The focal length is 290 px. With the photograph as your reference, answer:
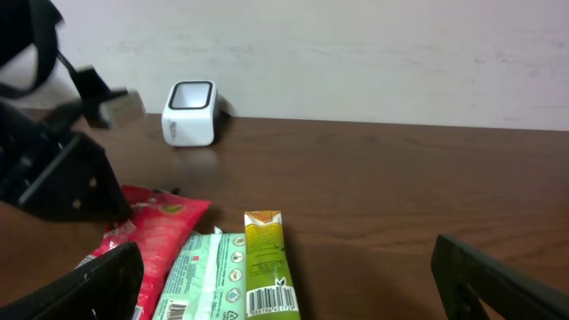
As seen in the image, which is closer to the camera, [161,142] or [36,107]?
[161,142]

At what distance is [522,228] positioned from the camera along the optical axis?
33.7 centimetres

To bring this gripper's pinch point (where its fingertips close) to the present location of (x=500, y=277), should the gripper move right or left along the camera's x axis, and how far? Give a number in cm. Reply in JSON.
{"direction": "right", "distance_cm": 5.2}

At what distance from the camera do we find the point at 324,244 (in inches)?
12.55

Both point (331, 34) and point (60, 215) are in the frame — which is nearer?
point (60, 215)

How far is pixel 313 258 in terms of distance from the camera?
303mm

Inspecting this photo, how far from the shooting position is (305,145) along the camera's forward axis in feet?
1.69

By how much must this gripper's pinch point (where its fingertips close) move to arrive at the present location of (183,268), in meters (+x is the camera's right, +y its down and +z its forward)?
(-0.091, 0.067, 0.170)

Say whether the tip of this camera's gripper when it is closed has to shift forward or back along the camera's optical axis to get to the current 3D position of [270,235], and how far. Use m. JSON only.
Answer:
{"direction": "forward", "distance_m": 0.158}

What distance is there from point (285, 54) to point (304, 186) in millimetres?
278

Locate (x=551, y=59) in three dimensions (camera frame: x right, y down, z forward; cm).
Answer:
(47.2, -17.4, 50.1)

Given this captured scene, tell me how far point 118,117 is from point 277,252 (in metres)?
0.18

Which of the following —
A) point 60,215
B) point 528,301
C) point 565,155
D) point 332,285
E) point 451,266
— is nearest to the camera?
point 528,301

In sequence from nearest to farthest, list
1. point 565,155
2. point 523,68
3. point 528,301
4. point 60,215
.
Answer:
point 528,301, point 60,215, point 565,155, point 523,68

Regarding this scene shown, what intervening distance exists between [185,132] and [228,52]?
18.7 centimetres

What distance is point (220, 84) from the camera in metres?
0.60

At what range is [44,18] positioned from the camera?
0.642ft

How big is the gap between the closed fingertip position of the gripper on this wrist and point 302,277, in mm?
207

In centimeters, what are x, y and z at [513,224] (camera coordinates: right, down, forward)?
(27.7, 7.9, 34.2)

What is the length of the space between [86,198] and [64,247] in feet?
0.39

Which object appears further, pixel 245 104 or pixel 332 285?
pixel 245 104

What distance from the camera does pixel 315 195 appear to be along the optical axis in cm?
39.3

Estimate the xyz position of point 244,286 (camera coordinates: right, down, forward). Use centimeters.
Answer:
(-3.2, 10.9, 24.6)

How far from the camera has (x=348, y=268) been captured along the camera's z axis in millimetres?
291

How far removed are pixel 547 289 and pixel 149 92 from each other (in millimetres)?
686

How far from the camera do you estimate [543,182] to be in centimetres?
41.4

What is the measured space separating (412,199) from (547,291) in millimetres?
345
